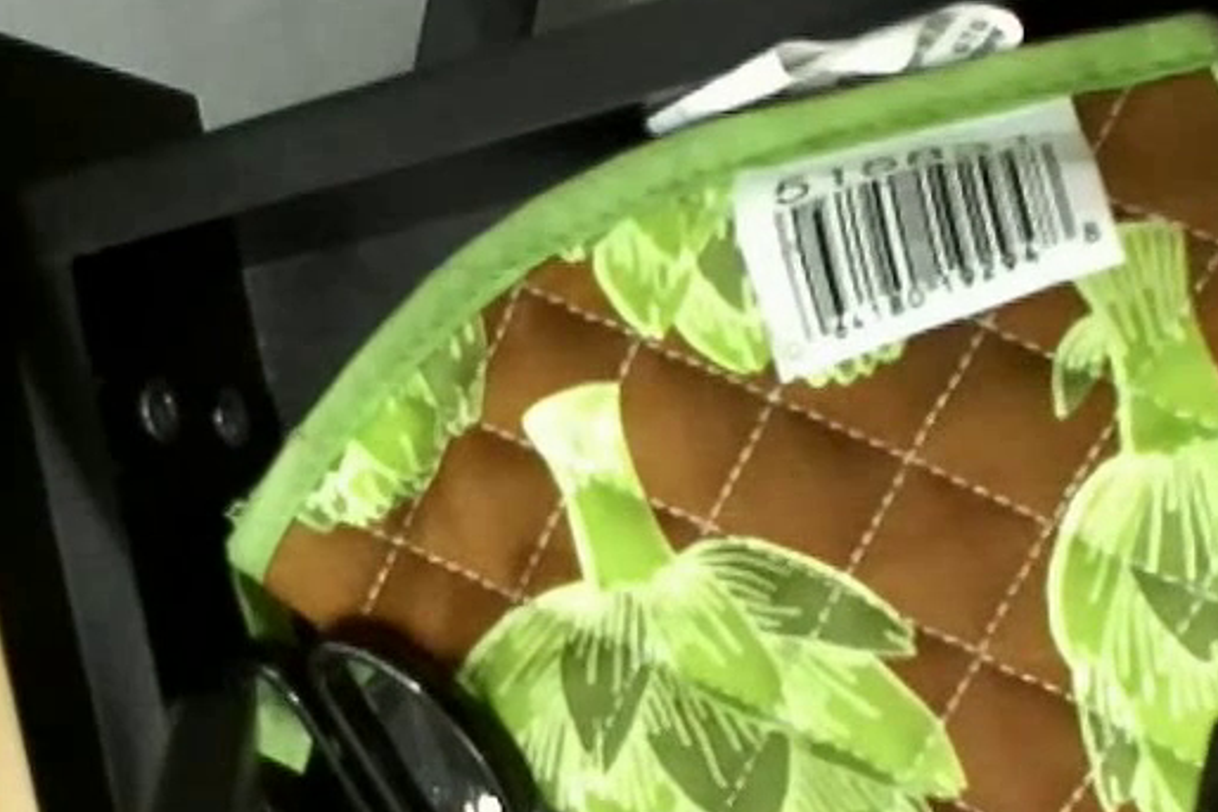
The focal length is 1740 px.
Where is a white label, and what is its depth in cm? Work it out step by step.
Position in the image: (956, 31)
Opposite edges: (677, 99), (1015, 16)
Size in pixels = √((1015 - 677)² + (99 - 16)²) = 348 px
Physical size ≈ 4.7 cm
Depth = focal length × physical size / size in pixels = 1740 × 4.7 / 348 = 23.5 cm
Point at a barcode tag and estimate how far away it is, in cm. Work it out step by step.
Position in the image: (915, 228)
Opposite edges: (754, 284), (1098, 177)
Size in pixels = √((1098 - 754)² + (284 - 177)²) = 360 px
Physical size ≈ 4.8 cm
Depth = focal length × physical size / size in pixels = 1740 × 4.8 / 360 = 23.2 cm
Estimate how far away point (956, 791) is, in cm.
26.5
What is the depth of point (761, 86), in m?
0.25
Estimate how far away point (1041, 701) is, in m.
0.26
